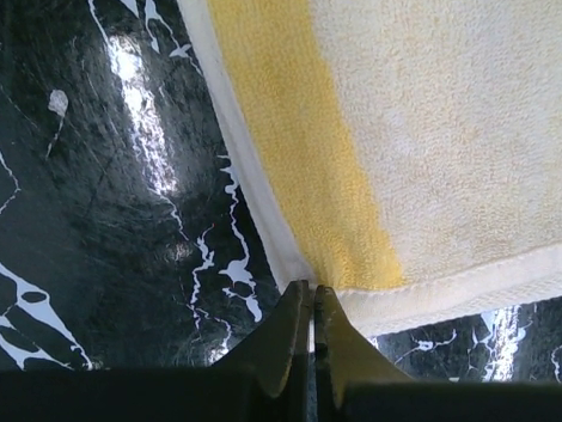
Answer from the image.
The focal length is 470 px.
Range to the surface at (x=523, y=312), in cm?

17.0

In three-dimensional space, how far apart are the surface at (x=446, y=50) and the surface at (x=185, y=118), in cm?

7.2

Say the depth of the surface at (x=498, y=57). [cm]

12.2

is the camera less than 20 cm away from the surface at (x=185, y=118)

Yes.

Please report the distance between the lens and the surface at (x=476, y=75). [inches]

4.9

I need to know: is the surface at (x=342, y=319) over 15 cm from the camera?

No.

